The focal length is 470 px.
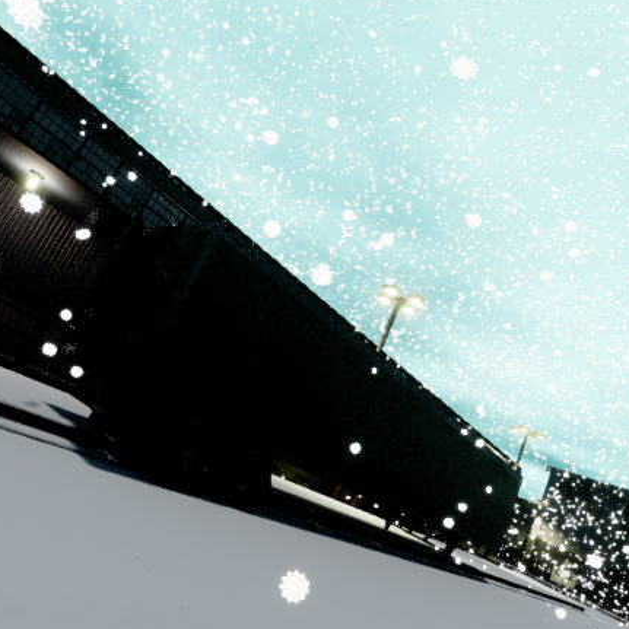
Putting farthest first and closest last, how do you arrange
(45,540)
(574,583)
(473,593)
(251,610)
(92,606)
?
1. (574,583)
2. (473,593)
3. (251,610)
4. (45,540)
5. (92,606)

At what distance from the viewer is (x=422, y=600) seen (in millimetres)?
7186

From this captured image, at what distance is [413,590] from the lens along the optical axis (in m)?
7.75

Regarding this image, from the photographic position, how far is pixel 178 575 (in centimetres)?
350

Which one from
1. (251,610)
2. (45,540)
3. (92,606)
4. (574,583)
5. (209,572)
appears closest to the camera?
(92,606)

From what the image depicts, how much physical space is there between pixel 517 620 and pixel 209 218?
50.1ft

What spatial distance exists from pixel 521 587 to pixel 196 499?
732 inches

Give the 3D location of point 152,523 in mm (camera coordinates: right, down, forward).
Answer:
(-1673, 2156, 4555)

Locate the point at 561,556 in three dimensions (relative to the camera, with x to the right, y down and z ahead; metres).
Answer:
(34.84, 34.61, 65.02)

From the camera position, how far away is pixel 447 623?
6269 mm

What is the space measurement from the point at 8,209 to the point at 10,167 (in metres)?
1.73

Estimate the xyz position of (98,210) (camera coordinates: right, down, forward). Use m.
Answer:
(-6.46, -3.02, 13.94)

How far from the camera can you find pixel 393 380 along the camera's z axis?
1051 centimetres

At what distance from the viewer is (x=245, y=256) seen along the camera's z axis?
24.1 ft

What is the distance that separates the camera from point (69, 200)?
46.7 feet

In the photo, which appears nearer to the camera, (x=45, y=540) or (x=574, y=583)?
(x=45, y=540)

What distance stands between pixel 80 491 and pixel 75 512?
79 centimetres

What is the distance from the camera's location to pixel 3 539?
273 centimetres

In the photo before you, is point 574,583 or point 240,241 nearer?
point 240,241

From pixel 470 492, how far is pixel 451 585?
12.1 ft

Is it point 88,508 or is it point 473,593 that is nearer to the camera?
point 88,508

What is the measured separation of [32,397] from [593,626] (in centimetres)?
2245

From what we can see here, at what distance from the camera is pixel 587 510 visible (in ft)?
217
